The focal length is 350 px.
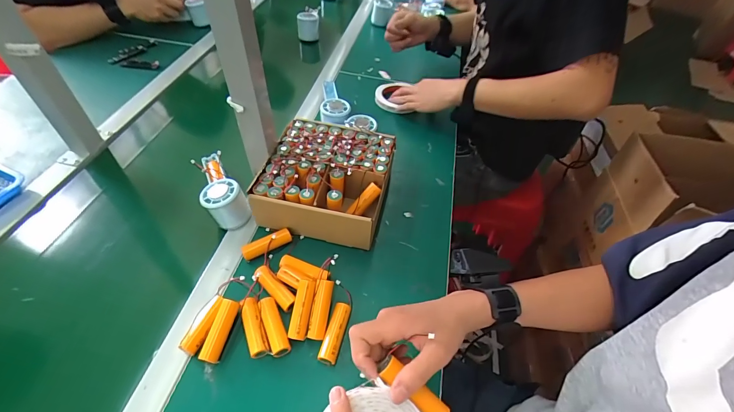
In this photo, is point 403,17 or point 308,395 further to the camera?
point 403,17

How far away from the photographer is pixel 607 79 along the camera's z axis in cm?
55.5

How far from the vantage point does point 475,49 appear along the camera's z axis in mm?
790

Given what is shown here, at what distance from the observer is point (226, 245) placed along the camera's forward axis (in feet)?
1.686

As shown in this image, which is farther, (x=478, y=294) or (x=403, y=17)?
(x=403, y=17)

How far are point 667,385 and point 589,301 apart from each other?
0.129 meters

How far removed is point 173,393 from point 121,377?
2.848 ft

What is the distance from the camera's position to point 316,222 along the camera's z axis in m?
0.495

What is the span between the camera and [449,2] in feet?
4.230

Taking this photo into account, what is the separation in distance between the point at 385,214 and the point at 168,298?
34.96 inches

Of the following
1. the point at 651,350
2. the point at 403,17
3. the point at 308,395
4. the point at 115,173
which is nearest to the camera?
the point at 651,350

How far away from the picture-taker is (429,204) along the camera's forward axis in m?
0.599

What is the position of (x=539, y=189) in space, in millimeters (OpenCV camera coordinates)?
(447, -44, 904)

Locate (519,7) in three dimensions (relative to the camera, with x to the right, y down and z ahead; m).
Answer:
(0.273, -0.357, 0.627)

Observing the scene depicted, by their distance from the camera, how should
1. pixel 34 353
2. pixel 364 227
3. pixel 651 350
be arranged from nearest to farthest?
pixel 651 350 → pixel 364 227 → pixel 34 353

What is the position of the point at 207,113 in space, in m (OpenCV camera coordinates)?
(-0.572, -0.332, 1.255)

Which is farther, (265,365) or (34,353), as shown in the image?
(34,353)

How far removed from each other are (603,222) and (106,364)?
135.4 centimetres

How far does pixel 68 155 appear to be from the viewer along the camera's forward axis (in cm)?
61.7

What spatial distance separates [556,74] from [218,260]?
0.613m

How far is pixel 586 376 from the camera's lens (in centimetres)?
36.6

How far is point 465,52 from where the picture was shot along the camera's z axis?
3.245 feet
